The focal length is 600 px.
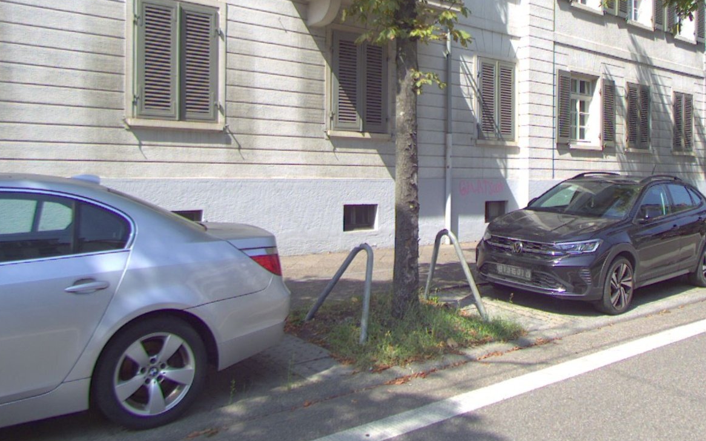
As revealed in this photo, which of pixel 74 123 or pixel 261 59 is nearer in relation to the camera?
pixel 74 123

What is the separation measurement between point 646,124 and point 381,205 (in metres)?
9.40

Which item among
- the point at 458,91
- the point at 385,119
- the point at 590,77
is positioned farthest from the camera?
the point at 590,77

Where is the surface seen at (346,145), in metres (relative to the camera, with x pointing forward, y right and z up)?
(10.59, -0.11, 1.28)

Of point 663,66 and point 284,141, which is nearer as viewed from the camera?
point 284,141

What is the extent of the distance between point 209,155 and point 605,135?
10.2 meters

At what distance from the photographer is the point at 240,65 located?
30.7 feet

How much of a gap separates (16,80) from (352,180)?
5245 millimetres

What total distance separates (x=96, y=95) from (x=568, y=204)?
6.42 metres

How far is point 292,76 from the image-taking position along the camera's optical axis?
9896mm

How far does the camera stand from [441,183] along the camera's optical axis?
1194cm

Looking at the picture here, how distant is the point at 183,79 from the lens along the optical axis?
8.87 meters

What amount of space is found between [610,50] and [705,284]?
848 cm

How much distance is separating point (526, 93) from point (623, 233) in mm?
7156

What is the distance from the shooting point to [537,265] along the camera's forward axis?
6.43m

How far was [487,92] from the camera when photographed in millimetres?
12793

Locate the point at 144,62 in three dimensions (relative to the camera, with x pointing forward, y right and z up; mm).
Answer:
(8522, -2926, 2149)

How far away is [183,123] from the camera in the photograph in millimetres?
8881

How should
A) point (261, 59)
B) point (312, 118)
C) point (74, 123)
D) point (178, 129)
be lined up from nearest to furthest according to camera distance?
point (74, 123) < point (178, 129) < point (261, 59) < point (312, 118)

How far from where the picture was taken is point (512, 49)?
13.0m

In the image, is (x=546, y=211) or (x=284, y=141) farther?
(x=284, y=141)

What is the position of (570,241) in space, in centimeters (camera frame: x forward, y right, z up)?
(645, 238, -22)

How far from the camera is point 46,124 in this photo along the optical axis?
794 cm
